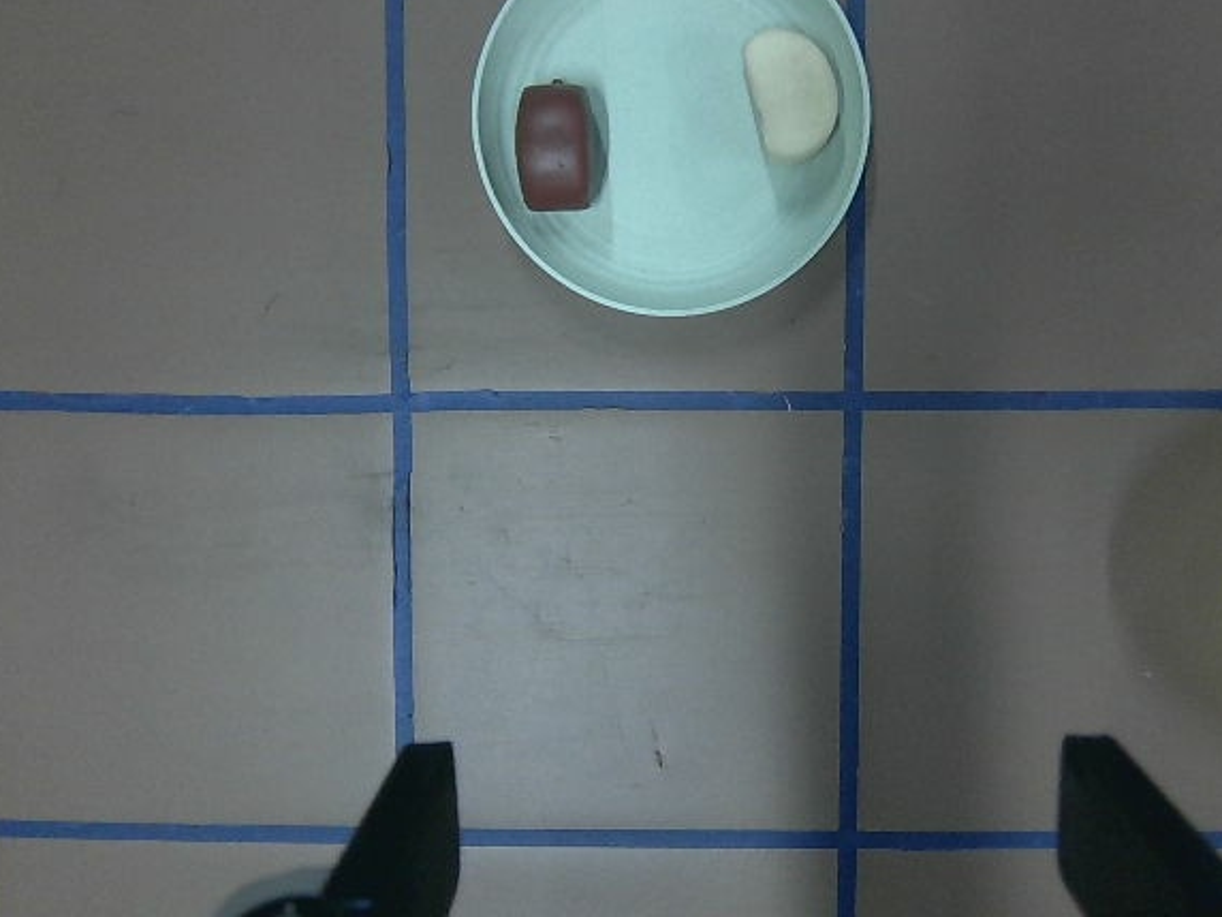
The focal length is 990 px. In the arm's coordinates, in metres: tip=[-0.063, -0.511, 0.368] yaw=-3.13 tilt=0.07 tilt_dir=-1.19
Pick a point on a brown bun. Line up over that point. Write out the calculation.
Brown bun: pixel (556, 144)
Where the gripper would land: (716, 487)
Error right in the picture ≈ -0.077 m
Error up in the picture ≈ 0.173 m
Picture right, in the arm's axes = (cos(yaw), sin(yaw)) = (cos(-3.13), sin(-3.13)) = (-1.000, -0.012)
Picture up, in the arm's axes = (-sin(yaw), cos(yaw)) = (0.012, -1.000)
Move = error right · picture right + error up · picture up = -0.077 · (-1.000, -0.012) + 0.173 · (0.012, -1.000) = (0.079, -0.172) m
Target = tip + move = (-0.063, -0.511) + (0.079, -0.172) = (0.016, -0.683) m
Distance to move = √(0.079² + (-0.172)²) = 0.189 m
Already lined up (within 0.02 m)? 0.189 ≥ 0.02, so no
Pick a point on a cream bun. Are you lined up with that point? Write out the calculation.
Cream bun: pixel (793, 95)
Where the gripper would land: (716, 487)
Error right in the picture ≈ 0.038 m
Error up in the picture ≈ 0.196 m
Picture right, in the arm's axes = (cos(yaw), sin(yaw)) = (cos(-3.13), sin(-3.13)) = (-1.000, -0.012)
Picture up, in the arm's axes = (-sin(yaw), cos(yaw)) = (0.012, -1.000)
Move = error right · picture right + error up · picture up = 0.038 · (-1.000, -0.012) + 0.196 · (0.012, -1.000) = (-0.036, -0.196) m
Target = tip + move = (-0.063, -0.511) + (-0.036, -0.196) = (-0.099, -0.707) m
Distance to move = √((-0.036)² + (-0.196)²) = 0.199 m
Lined up (within 0.02 m)? 0.199 ≥ 0.02, so no
